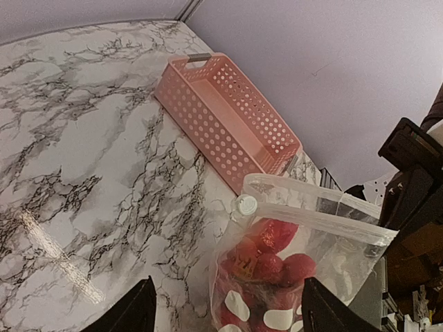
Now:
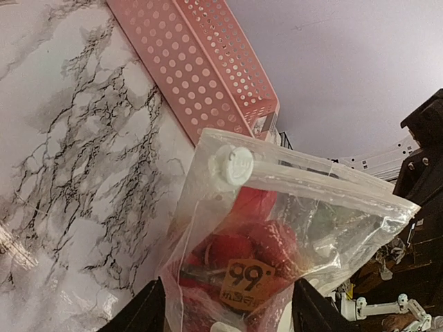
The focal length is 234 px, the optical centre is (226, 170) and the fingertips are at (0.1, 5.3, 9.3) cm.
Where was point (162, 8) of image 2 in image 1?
[192, 99]
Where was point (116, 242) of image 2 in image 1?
[176, 250]
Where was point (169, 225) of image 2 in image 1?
[215, 243]
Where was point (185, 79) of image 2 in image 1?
[217, 144]
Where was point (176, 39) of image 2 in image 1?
[205, 119]
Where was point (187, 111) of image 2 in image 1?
[222, 166]
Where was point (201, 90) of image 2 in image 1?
[228, 150]
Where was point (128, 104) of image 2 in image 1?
[181, 166]
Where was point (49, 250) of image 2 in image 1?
[135, 251]
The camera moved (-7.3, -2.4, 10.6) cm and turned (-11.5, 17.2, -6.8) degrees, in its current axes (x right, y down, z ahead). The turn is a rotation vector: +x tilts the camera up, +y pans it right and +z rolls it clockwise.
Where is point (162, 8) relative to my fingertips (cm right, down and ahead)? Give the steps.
Same point in image 1: (192, 99)
Lens distortion: too large to triangulate
Depth by eye: about 20.5 cm
Right of the camera: about -6.9 cm
Down from the camera: about -17.5 cm
Offset = (right, down, depth) - fingertips = (-6.9, -17.5, 20.5) - (0.1, 5.3, 9.3) = (-7.0, -22.8, 11.2) cm
Is that point where the fingertips would close? no
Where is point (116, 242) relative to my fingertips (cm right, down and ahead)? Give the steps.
Same point in image 1: (176, 250)
Lens distortion: large, but it mostly cancels out here
With the camera's turn undone = (176, 250) rotated by (11.5, -17.2, 6.8) degrees = (92, 195)
Parallax in y = 195 - 242 = -47 px
Pixels from centre = 195 - 170 = 25 px
Depth = (focal length * move down - pixels from centre * move ahead) / parallax = (234 * (-2.4) - 25 * 10.6) / (-47) = (-561.6 - 265) / (-47) = -826.6 / (-47) = 17.6 cm
Right of the camera: about -9.2 cm
Down from the camera: about 6.0 cm
Offset = (right, down, depth) - fingertips = (-9.2, 6.0, 17.6) - (0.1, 5.3, 9.3) = (-9.3, 0.7, 8.3) cm
Is that point where the fingertips would close? no
